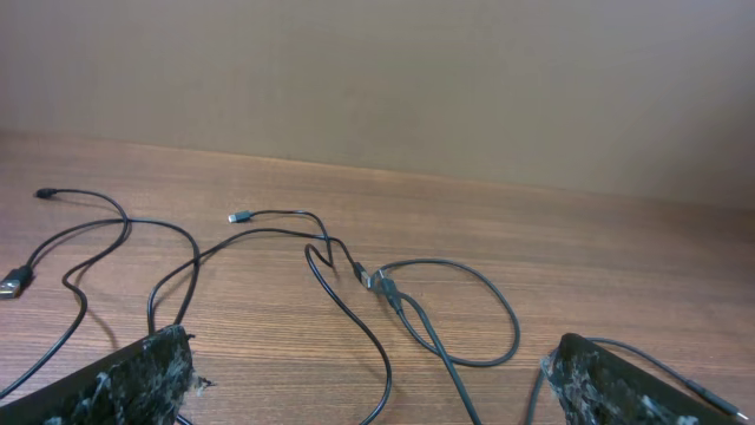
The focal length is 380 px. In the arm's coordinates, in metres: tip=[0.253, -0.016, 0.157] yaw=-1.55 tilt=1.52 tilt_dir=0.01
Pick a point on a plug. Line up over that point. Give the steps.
Plug: pixel (19, 276)
Going straight down, the gripper lands: below the picture
Gap right in the picture ≈ -0.273 m
Gap up in the picture ≈ 0.180 m
Picture right, in the arm's axes = (cos(yaw), sin(yaw)) = (cos(-1.55), sin(-1.55)) = (0.021, -1.000)
Picture up, in the arm's axes = (-sin(yaw), cos(yaw)) = (1.000, 0.021)
Move = gap right × picture right + gap up × picture up = -0.273 × (0.021, -1.000) + 0.180 × (1.000, 0.021) = (0.174, 0.277) m
Goal = tip + move = (0.253, -0.016) + (0.174, 0.277) = (0.427, 0.261) m
Distance to move = √(0.174² + 0.277²) = 0.327 m
Lined up to begin with (within 0.02 m)? 0.327 ≥ 0.02, so no
